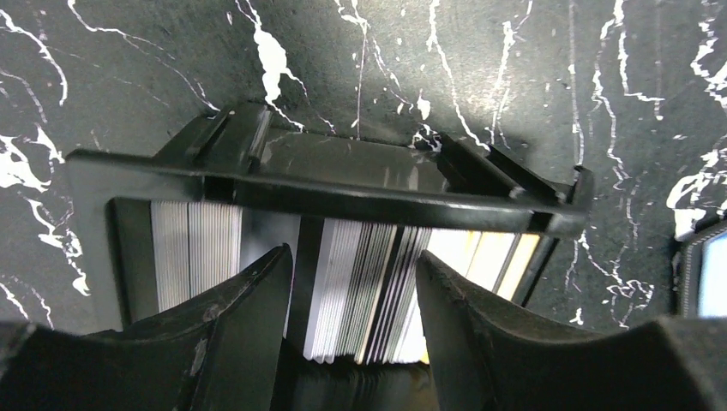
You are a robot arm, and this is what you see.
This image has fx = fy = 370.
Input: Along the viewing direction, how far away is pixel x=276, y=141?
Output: approx. 15.0 centimetres
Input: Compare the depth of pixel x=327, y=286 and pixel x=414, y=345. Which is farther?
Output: pixel x=414, y=345
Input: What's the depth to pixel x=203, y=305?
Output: approx. 8.7 centimetres
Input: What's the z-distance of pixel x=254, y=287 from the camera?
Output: approx. 10.1 centimetres
